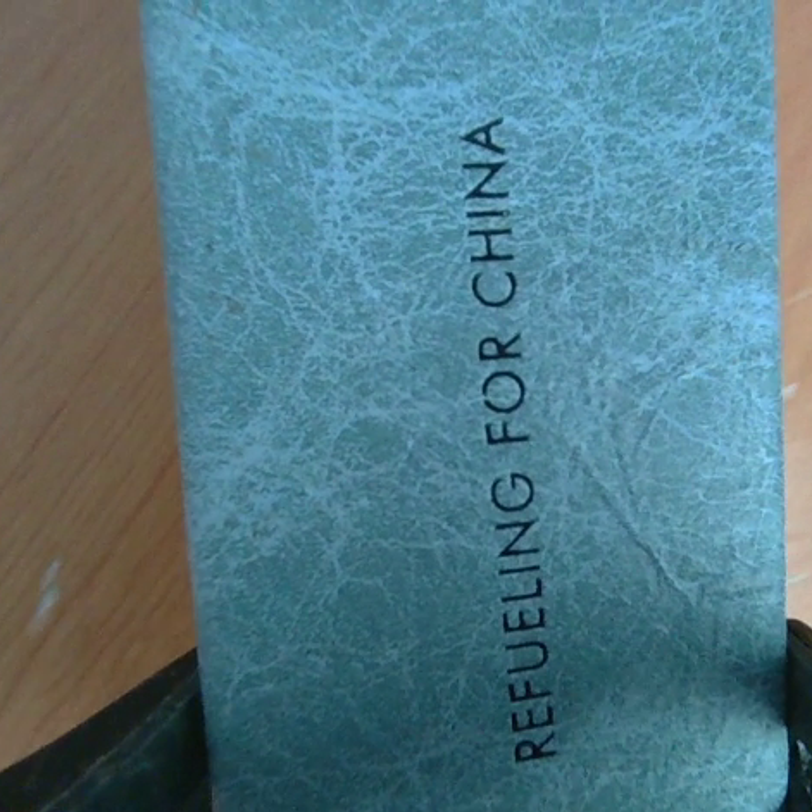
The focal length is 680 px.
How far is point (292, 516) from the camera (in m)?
0.069
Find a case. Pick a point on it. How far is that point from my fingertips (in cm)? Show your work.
Where the fingertips would meet: pixel (515, 662), depth ≈ 9.5 cm
Case: pixel (478, 431), depth ≈ 7.1 cm
Ahead = object depth - fingertip depth = 7.1 - 9.5 = -2.4 cm
Right of the fingertips ≈ -0.4 cm
Down from the fingertips ≈ -3.3 cm
Total distance = √(ahead² + right² + down²) = √((-2.4)² + (-0.4)² + (-3.3)²) = 4.1 cm
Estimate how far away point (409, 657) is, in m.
0.071
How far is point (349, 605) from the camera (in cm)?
7.0
